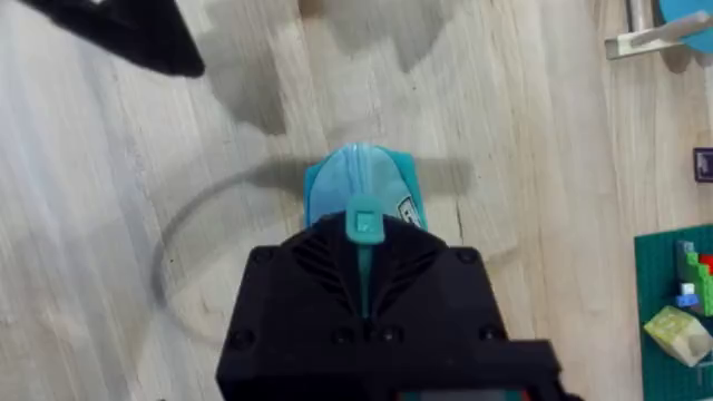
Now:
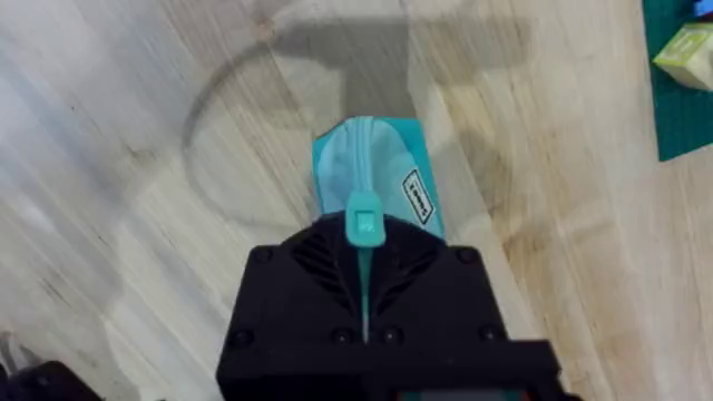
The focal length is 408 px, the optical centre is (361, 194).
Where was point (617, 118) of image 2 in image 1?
[613, 366]
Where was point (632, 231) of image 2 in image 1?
out of view
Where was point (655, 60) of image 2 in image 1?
[645, 327]
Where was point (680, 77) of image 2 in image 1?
[664, 347]
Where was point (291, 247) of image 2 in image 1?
on the gripper
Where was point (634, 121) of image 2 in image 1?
[626, 371]
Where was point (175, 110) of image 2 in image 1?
hidden
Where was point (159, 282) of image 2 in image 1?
out of view
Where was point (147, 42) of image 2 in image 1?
[257, 226]
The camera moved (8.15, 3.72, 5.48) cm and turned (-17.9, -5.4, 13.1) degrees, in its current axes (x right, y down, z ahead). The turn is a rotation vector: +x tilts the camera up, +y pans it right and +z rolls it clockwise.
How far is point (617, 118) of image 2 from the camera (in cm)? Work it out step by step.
In image 1: (613, 366)
Lens distortion: small
Without the rotation = (613, 366) rotated by (17.9, 5.4, -13.1) degrees = (671, 172)
Shift in x = 671 − 617 = 54 px
Pixels from centre = 671 − 361 = 310 px
Depth = (focal length × move right − pixels from centre × move ahead) / shift = (408 × 8.15 − 310 × 5.48) / 54 = (3325.2 − 1698.8) / 54 = 1626.4 / 54 = 30.1 cm
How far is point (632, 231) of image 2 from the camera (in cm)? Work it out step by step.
In image 1: out of view, so can't triangulate
Depth by eye ≈ 33.8 cm
